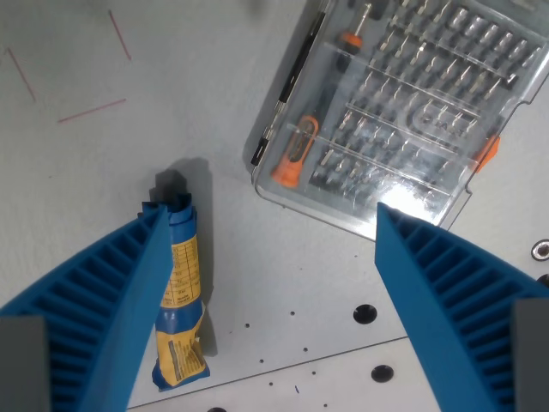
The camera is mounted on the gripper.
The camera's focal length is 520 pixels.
In this picture, how far from the camera is pixel (459,115)? Use mm. 314 mm
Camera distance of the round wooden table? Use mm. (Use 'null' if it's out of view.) null
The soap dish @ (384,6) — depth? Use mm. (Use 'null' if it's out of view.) null
Tell me the distance between the camera and the pale grey table @ (171,77). Use mm. (Use 'null' if it's out of view.) 314 mm
Need to know if pixel (308,37) is further from the camera than pixel (475,298). Return a boolean. True
